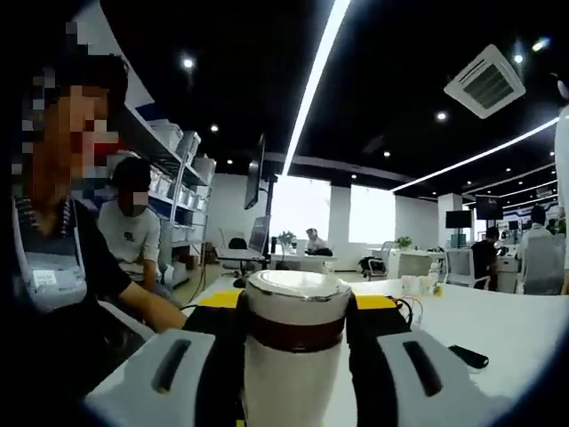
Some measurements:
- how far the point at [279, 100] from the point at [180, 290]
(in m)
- 3.10 m
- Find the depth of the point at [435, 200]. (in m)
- 4.99 m
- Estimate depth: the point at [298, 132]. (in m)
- 2.87 m
